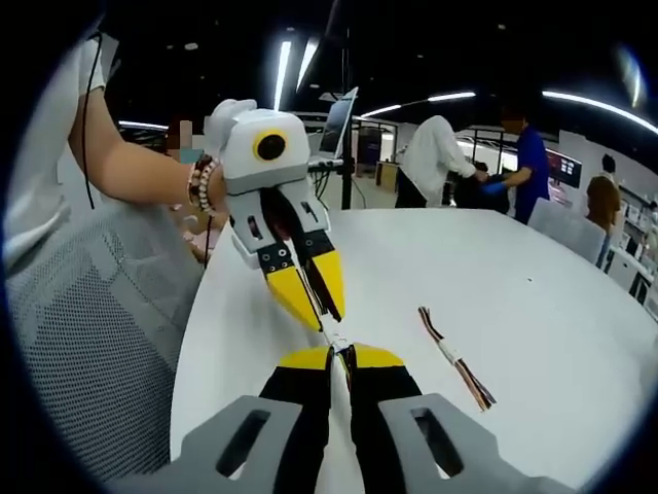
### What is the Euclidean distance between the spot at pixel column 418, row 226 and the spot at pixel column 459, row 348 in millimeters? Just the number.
416

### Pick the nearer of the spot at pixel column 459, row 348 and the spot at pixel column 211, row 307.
spot at pixel column 459, row 348

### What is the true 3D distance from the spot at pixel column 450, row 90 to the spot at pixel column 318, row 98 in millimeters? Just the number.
3271

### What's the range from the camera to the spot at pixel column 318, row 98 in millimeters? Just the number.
4620

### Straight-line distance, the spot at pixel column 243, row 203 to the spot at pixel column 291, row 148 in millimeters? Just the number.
62

